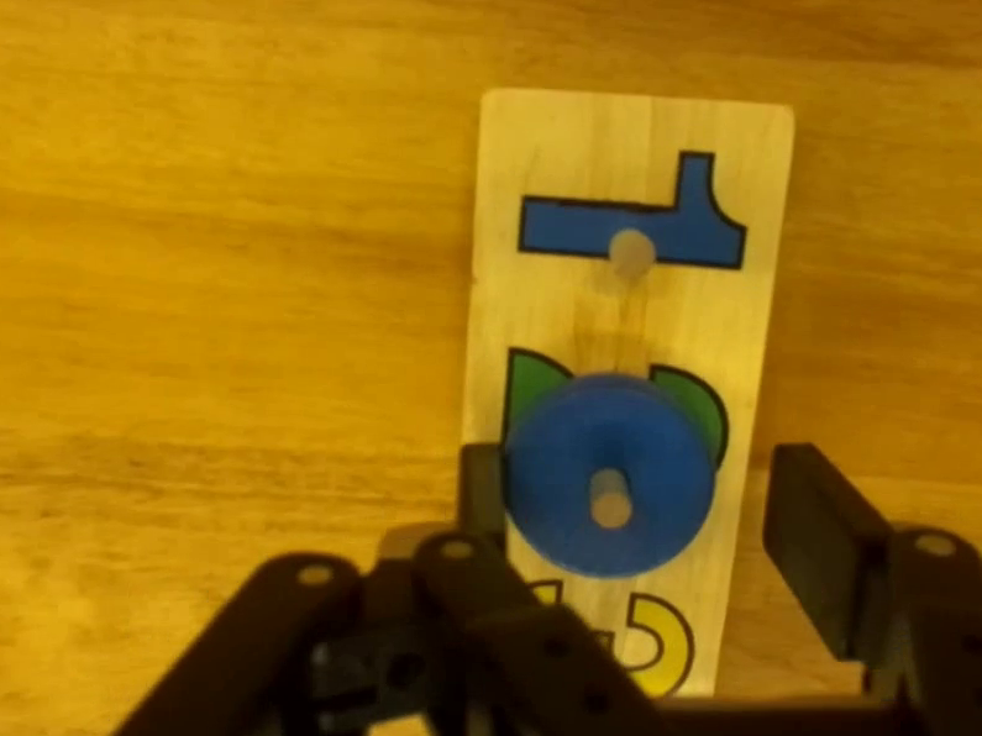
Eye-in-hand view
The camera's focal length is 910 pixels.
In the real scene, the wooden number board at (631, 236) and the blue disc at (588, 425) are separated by 4 centimeters, point to point.
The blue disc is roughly 4 centimeters across.
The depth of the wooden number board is 16 centimeters.
